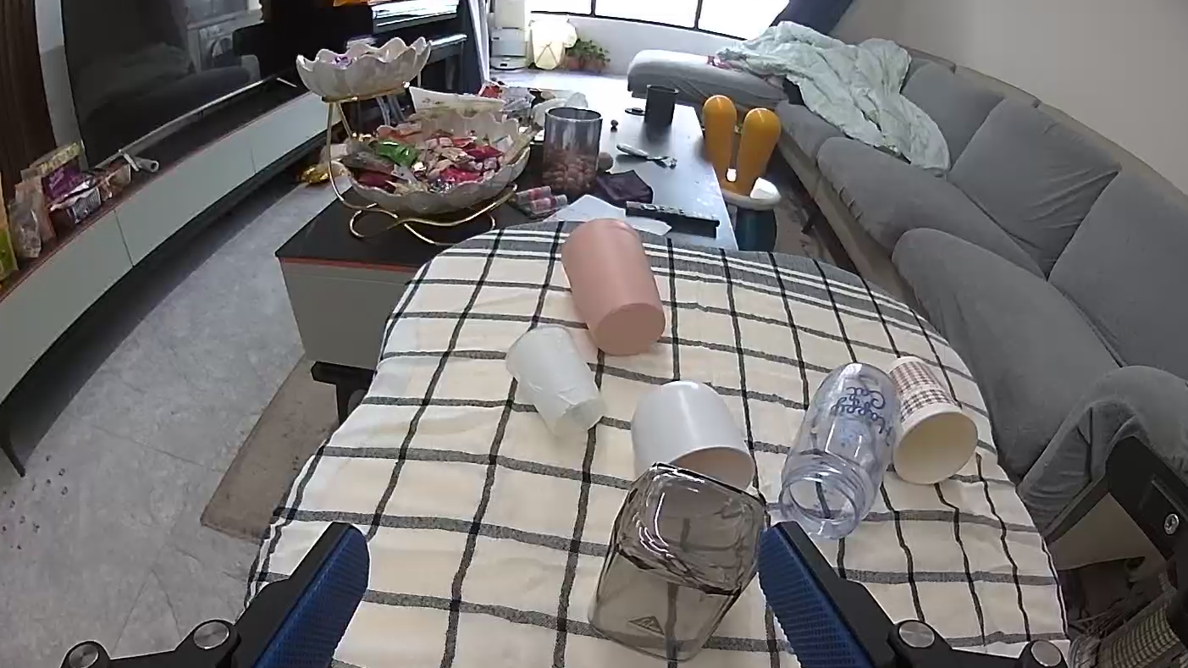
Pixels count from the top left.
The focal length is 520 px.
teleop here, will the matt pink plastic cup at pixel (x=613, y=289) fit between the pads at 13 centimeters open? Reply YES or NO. YES
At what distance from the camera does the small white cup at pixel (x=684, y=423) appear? It's roughly 28.9 centimeters from the lens.
